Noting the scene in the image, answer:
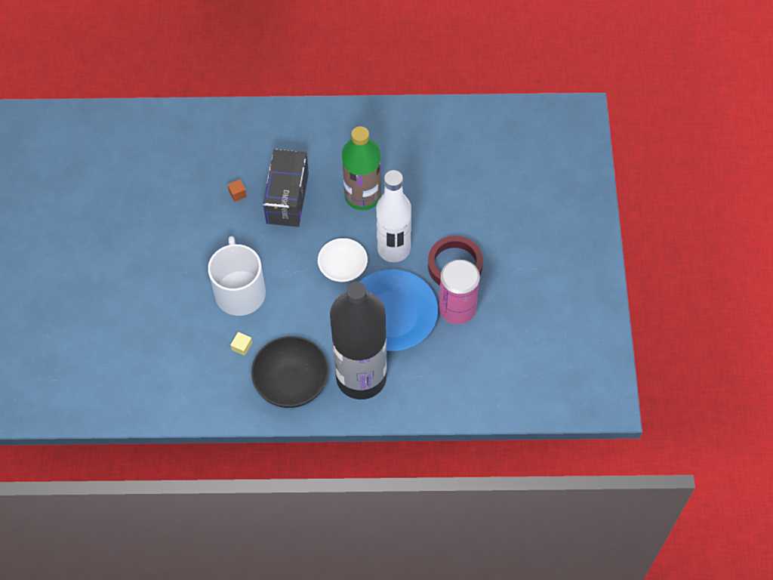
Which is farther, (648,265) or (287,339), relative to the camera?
(648,265)

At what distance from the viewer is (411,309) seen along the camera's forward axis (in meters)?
2.36

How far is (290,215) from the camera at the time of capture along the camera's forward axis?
7.927 ft

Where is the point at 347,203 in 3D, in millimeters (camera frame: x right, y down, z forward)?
(-72, -160, 2472)

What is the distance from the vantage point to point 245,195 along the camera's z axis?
247.6cm

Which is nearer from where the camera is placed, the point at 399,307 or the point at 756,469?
the point at 399,307

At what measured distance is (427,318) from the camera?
2.34m

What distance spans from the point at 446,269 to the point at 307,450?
901 millimetres

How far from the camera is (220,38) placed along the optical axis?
3.59m

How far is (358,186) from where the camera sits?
239.6 centimetres

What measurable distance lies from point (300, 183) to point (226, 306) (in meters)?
0.26

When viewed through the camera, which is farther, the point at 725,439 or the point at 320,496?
the point at 725,439

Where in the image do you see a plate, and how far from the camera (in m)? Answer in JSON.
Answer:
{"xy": [404, 306], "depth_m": 2.364}

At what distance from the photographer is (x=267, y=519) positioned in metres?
2.01

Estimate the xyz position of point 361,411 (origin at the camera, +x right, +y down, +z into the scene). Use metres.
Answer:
(-0.043, 0.208, 2.273)

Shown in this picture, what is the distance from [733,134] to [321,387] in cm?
163.4

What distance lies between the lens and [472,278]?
2.26 m

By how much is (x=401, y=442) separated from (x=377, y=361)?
886mm
